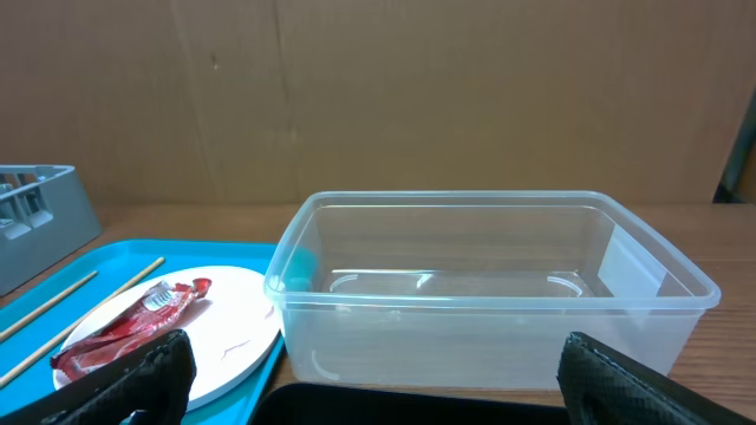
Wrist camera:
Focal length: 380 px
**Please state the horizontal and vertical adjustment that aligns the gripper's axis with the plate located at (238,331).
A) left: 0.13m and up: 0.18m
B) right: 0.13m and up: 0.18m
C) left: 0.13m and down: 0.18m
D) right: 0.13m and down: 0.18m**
C

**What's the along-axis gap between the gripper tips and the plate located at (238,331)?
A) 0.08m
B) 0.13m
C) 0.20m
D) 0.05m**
C

